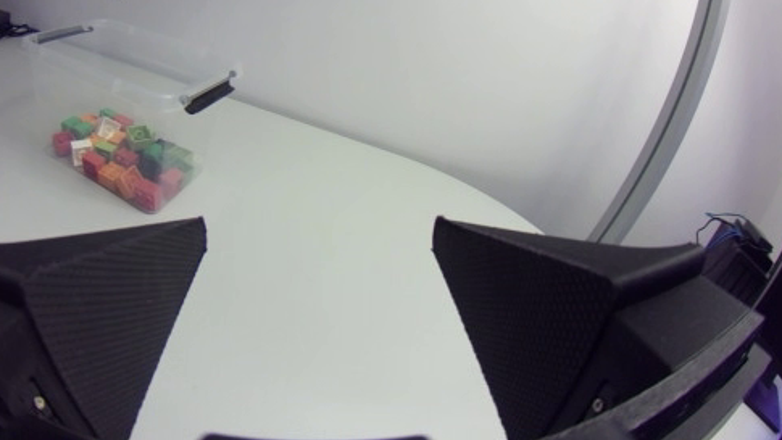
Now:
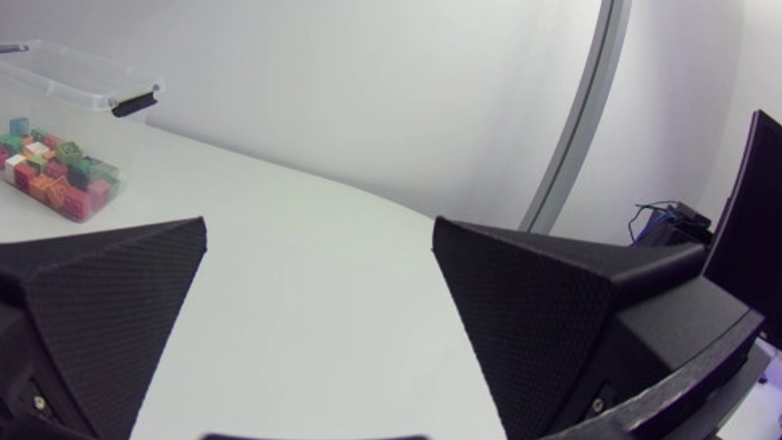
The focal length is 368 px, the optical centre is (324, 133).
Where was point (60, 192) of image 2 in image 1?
[131, 183]
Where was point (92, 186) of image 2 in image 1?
[165, 176]
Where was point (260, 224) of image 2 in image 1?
[335, 217]
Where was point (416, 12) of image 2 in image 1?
out of view
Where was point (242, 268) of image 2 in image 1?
[314, 267]
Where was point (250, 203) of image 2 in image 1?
[327, 192]
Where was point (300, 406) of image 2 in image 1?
[355, 420]
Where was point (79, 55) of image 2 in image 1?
[151, 35]
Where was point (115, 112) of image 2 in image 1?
[188, 109]
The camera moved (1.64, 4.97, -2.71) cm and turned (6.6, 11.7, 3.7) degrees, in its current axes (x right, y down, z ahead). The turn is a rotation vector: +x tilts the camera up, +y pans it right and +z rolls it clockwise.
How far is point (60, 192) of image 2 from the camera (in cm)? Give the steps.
Same point in image 1: (131, 183)
Lens distortion: too large to triangulate
Depth by eye: about 37.0 cm
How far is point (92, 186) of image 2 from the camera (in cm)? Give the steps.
Same point in image 1: (165, 176)
Lens distortion: too large to triangulate
Depth by eye: about 38.6 cm
